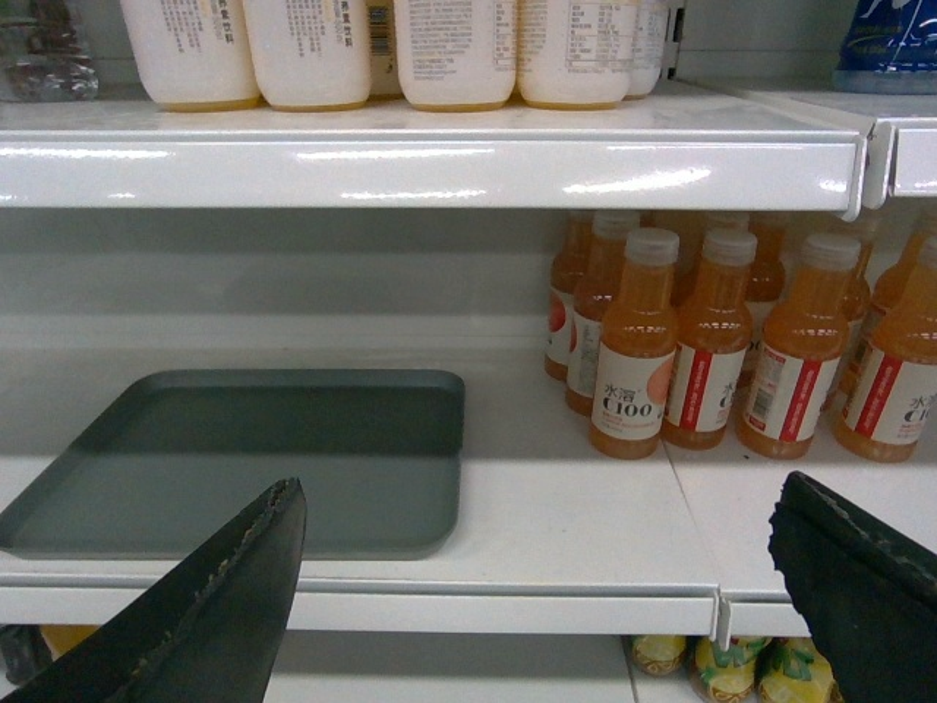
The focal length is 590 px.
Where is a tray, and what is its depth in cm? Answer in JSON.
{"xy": [85, 501], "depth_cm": 47.2}
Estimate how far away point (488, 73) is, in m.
0.31
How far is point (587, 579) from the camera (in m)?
0.41
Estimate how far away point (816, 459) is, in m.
0.52
